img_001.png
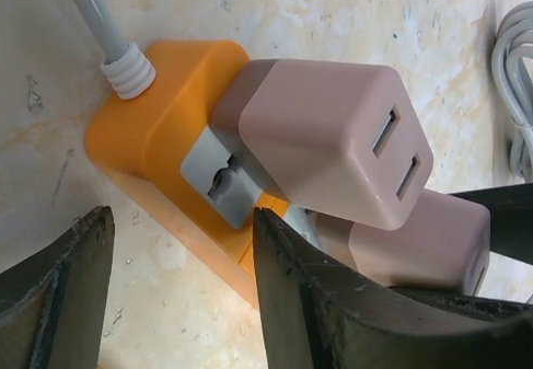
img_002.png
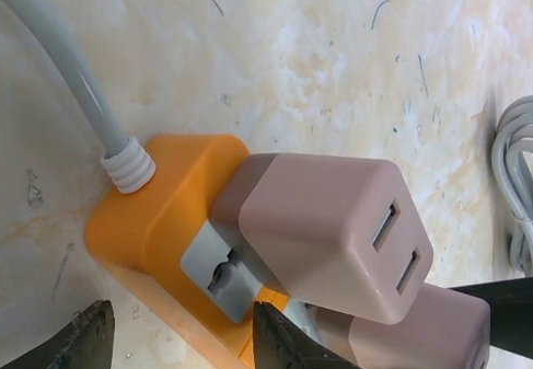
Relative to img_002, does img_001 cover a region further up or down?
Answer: Down
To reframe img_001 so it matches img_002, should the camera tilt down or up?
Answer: Up
